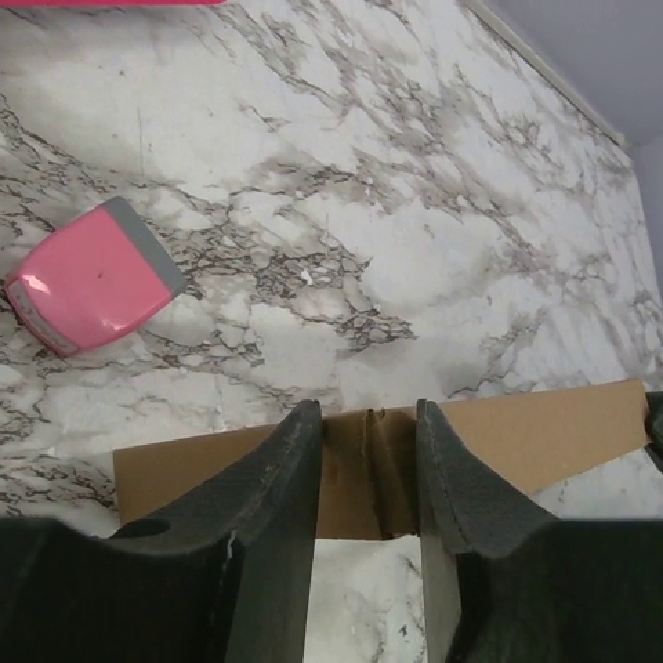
**Question:** how far sideways is the pink eraser @ (98, 276) from the tool tip
Use centimeters.
**Answer:** left 9.7 cm

**Question:** Do you need to move left to be aligned with the cardboard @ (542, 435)?
**Answer:** no

**Question:** how far ahead along the gripper direction is the pink eraser @ (98, 276)
Use centimeters.
**Answer:** 7.1 cm

